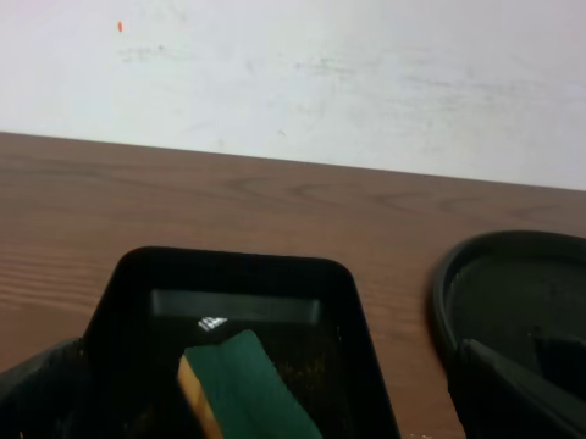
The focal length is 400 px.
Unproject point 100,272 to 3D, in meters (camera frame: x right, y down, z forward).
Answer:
(-0.171, 0.047, 0.343)

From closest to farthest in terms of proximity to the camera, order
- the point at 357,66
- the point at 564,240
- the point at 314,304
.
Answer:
1. the point at 314,304
2. the point at 564,240
3. the point at 357,66

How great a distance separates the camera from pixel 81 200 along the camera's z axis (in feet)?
1.438

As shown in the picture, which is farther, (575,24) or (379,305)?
(575,24)

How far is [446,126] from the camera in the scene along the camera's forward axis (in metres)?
0.578

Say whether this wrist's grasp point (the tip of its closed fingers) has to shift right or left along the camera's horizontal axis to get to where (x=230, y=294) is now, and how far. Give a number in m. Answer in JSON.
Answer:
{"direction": "left", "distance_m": 0.047}

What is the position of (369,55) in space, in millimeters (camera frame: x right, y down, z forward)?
(98, -213, 519)

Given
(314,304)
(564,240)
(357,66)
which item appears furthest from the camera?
(357,66)

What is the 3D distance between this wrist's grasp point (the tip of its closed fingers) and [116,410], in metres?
0.196

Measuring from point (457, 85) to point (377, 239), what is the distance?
0.851 feet

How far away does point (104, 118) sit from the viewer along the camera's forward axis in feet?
1.817

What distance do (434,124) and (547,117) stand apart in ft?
0.529

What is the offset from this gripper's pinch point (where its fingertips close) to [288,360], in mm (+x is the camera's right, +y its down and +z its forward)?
(3, 69, 195)

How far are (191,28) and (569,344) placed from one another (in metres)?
0.523

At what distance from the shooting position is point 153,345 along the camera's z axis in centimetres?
28.4

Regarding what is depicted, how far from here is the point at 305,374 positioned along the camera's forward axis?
0.282 meters

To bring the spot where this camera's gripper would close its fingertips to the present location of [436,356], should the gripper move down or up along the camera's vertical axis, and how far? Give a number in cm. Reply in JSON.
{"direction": "down", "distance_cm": 7.4}

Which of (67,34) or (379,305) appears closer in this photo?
(379,305)

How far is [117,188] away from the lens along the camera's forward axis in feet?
1.541

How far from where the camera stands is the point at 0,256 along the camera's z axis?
343mm

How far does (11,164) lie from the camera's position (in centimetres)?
48.9

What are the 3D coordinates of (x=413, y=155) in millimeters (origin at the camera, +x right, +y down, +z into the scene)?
(178, -95, 601)

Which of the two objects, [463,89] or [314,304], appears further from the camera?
[463,89]

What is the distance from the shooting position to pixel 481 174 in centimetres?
62.4

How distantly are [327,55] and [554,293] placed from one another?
14.75 inches

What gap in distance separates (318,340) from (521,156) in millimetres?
480

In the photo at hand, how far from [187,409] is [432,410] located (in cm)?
16.5
